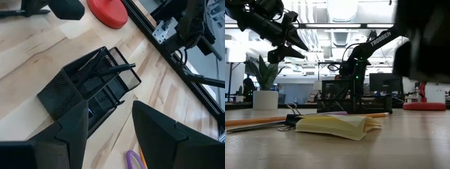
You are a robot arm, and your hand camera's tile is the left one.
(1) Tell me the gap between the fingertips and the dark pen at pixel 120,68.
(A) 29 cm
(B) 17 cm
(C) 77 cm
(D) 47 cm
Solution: B
